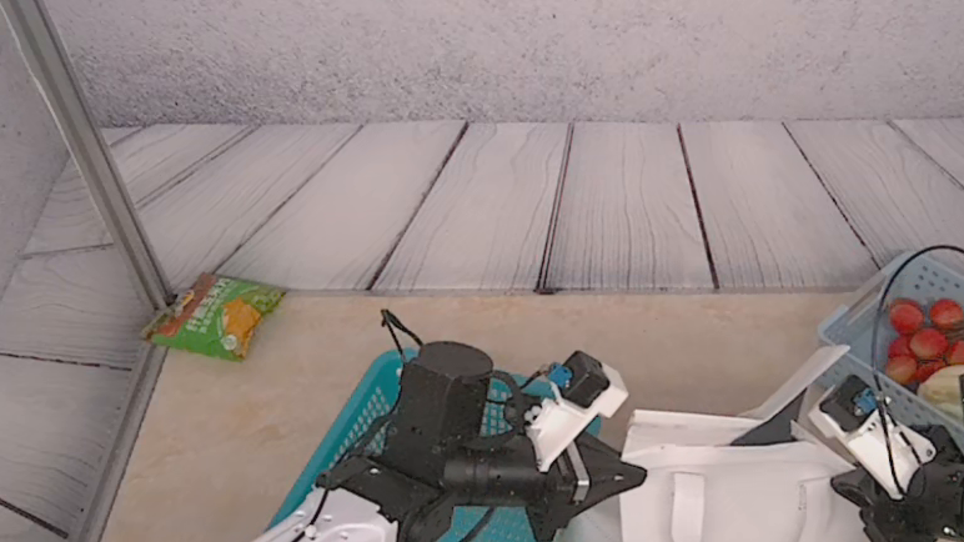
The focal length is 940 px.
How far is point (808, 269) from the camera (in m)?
1.25
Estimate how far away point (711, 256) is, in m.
1.23
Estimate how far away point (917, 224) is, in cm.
119.3
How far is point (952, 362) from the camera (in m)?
1.11
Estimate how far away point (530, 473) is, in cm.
73.0
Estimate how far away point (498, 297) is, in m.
1.25
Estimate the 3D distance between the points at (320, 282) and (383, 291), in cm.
8.7
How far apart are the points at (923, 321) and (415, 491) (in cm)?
74.7
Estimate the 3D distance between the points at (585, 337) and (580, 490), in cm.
50.0
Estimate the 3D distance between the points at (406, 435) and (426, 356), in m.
0.06
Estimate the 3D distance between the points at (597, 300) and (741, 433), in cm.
49.2
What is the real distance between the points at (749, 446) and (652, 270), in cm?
50.1
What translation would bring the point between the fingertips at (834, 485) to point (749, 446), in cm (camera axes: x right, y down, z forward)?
-7.6, -3.5, -1.7
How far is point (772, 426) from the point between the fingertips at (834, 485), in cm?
8.7
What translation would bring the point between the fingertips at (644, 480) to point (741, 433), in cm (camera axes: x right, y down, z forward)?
7.8, -4.0, -1.5
